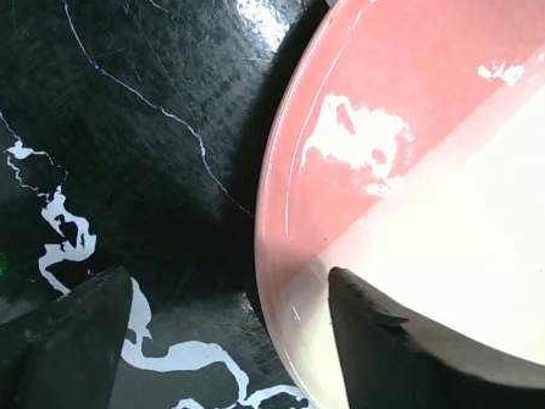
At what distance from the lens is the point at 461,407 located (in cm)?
6.6

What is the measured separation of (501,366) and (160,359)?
11.4 centimetres

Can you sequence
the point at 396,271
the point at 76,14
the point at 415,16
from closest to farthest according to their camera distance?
the point at 76,14
the point at 415,16
the point at 396,271

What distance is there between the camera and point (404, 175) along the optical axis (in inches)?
6.23

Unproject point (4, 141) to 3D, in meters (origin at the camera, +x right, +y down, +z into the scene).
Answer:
(-0.076, -0.018, 0.129)

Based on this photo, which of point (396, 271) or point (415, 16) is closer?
point (415, 16)

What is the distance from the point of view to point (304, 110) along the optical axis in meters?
0.143

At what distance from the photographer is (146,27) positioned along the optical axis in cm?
13.2

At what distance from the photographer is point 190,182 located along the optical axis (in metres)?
0.147

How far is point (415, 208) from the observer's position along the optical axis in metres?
0.163

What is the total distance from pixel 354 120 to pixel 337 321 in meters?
0.061

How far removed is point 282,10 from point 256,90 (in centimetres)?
2.4

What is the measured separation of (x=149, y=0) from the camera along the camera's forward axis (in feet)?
0.429

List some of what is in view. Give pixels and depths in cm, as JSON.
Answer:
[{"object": "plate", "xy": [451, 165], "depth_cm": 16.3}]

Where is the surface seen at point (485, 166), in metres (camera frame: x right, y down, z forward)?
(0.072, -0.013, 0.166)

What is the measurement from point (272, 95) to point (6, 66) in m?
0.076

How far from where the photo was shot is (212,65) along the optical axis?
0.140 meters

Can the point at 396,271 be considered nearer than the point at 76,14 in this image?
No
